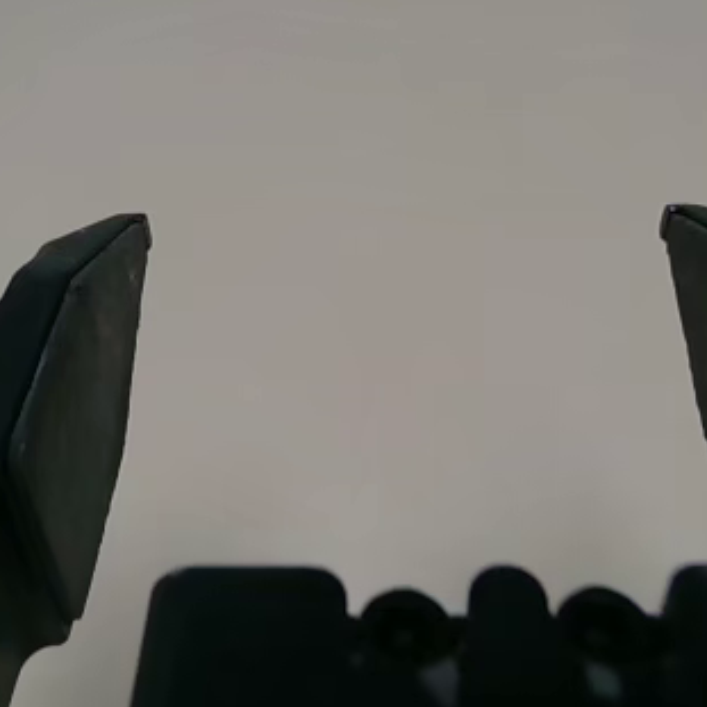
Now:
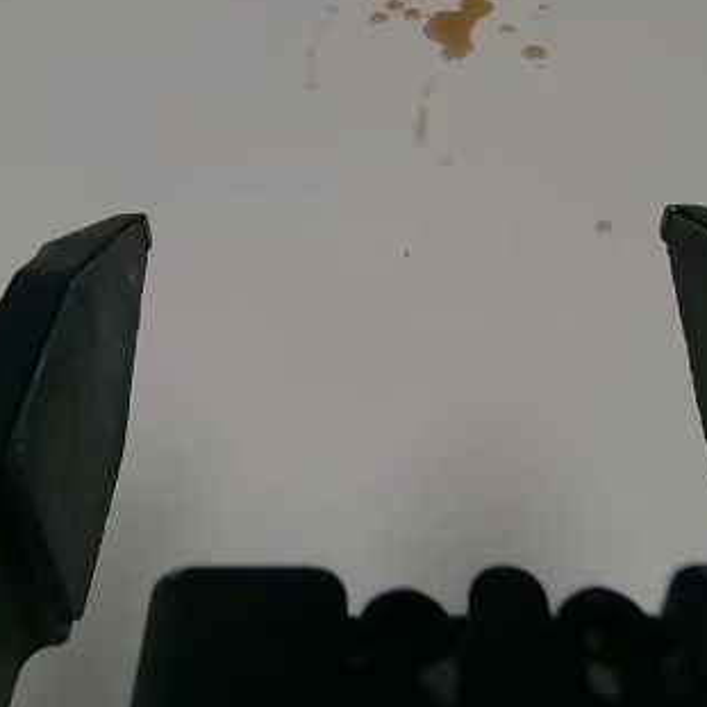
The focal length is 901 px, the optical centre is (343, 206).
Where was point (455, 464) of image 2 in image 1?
out of view
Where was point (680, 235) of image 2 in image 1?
on the gripper
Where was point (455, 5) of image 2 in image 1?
out of view
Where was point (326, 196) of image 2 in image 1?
hidden
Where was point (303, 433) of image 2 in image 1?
[669, 466]
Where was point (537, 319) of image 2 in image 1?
out of view
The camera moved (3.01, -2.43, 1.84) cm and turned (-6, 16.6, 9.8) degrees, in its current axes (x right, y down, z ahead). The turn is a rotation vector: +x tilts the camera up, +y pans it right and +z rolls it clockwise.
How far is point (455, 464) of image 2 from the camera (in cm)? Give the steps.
Same point in image 1: out of view, so can't triangulate
Estimated depth ~ 20.9 cm
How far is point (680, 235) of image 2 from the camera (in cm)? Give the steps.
Same point in image 1: it moves with the camera, so can't triangulate
Estimated depth ~ 11.4 cm
